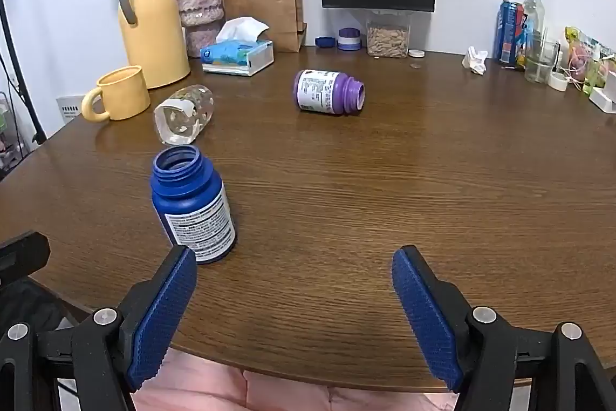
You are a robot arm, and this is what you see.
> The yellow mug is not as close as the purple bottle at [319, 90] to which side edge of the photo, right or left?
right
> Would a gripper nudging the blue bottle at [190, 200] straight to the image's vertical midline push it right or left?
right
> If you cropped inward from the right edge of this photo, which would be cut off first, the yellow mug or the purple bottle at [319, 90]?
the purple bottle
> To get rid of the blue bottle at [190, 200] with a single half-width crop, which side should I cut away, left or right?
left
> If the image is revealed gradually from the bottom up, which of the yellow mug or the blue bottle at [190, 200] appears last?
the yellow mug
